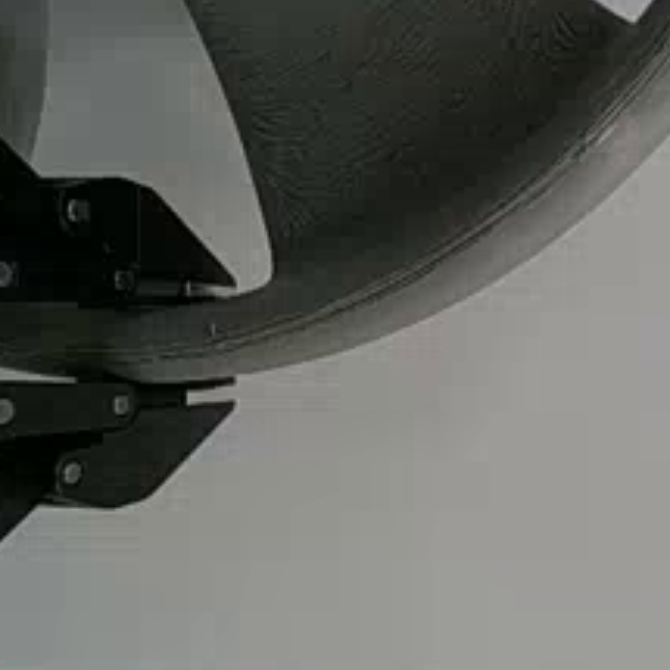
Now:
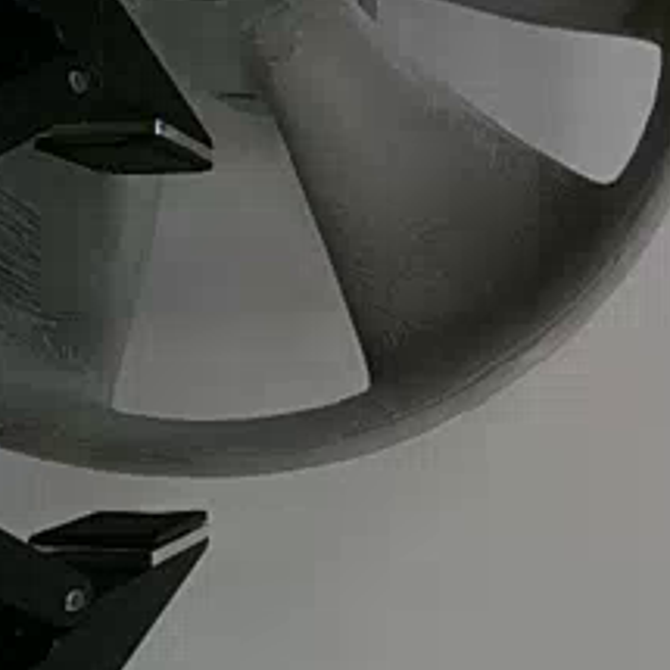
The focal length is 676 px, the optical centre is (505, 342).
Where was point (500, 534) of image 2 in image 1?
[502, 453]
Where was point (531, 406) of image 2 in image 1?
[537, 311]
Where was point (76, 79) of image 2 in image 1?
moved
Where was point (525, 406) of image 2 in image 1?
[530, 311]
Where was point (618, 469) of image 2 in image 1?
[635, 382]
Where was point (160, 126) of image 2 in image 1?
moved
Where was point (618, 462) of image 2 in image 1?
[636, 375]
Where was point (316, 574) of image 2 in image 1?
[302, 495]
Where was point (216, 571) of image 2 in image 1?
[196, 490]
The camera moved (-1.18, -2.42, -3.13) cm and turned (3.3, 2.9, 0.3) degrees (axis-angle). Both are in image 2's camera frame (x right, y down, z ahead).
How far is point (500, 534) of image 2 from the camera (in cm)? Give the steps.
Match in image 1: (502, 453)
Lens distortion: small
Without the rotation = (502, 453) rotated by (-3.3, -2.9, -0.3) degrees = (468, 494)
Disparity in y = 494 - 534 = -40 px
Pixels from centre = 494 - 342 = 152 px
Depth = (focal length * move down - pixels from centre * move ahead) / disparity = (676 * (-2.42) - 152 * (-3.13)) / (-40) = (-1635.92 - (-475.76)) / (-40) = -1160.16 / (-40) = 29.0 cm
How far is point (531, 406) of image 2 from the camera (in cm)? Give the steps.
Match in image 1: (537, 311)
Lens distortion: small
Without the rotation = (537, 311) rotated by (-3.3, -2.9, -0.3) degrees = (503, 350)
Disparity in y = 350 - 406 = -56 px
Pixels from centre = 350 - 342 = 8 px
Depth = (focal length * move down - pixels from centre * move ahead) / disparity = (676 * (-2.42) - 8 * (-3.13)) / (-56) = (-1635.92 - (-25.04)) / (-56) = -1610.88 / (-56) = 28.8 cm
